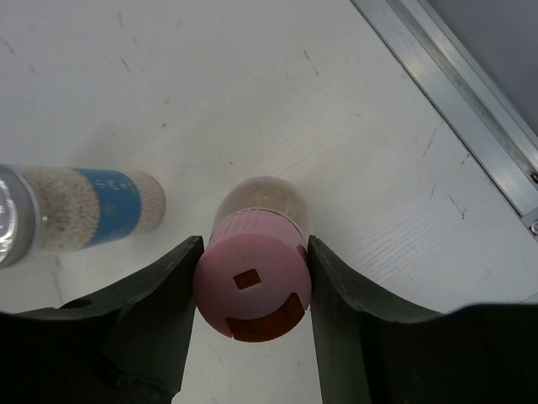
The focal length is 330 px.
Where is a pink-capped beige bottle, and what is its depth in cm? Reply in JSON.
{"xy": [252, 285], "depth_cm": 12.3}
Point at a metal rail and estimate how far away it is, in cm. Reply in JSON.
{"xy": [455, 93], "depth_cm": 26.3}
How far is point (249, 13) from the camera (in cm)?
28.3
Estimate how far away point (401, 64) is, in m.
0.27
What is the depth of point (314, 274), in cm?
11.9
